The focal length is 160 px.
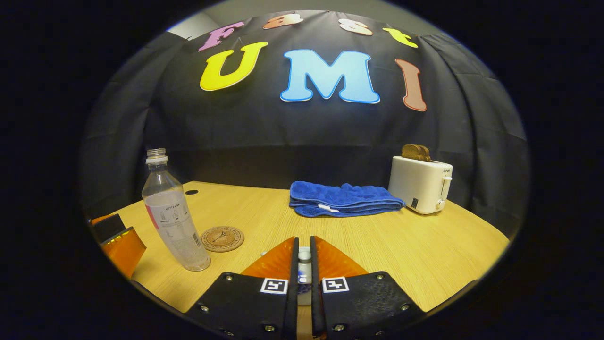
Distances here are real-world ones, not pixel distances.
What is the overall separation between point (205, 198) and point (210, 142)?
0.271 m

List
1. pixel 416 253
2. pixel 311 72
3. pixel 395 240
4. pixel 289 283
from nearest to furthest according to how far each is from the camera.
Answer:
pixel 289 283 < pixel 416 253 < pixel 395 240 < pixel 311 72

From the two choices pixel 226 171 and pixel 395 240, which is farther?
pixel 226 171

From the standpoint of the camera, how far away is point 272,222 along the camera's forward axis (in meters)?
0.322

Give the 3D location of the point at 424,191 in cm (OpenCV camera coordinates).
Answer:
(32.9, 5.1, 30.7)

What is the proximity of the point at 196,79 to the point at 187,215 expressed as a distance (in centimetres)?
74.1

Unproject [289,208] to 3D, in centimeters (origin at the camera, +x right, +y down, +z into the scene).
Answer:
(-3.9, 10.9, 41.7)

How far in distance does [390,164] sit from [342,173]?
213mm

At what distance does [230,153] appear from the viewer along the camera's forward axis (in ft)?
1.823

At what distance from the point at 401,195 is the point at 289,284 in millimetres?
481

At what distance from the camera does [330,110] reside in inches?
19.89

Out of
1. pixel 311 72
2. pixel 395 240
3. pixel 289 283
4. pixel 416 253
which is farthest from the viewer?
pixel 311 72

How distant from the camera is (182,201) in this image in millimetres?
134

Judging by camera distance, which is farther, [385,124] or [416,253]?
[385,124]

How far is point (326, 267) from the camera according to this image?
0.086m

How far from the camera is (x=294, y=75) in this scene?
482 millimetres

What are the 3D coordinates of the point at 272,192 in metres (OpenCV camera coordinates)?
(-0.111, 0.079, 0.548)

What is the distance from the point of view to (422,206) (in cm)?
30.9

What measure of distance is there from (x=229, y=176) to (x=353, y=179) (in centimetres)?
50.8

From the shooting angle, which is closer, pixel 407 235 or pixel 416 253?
pixel 416 253

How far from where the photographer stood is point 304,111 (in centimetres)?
51.1

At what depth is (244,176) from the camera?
583mm

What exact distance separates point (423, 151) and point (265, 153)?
21.93 inches
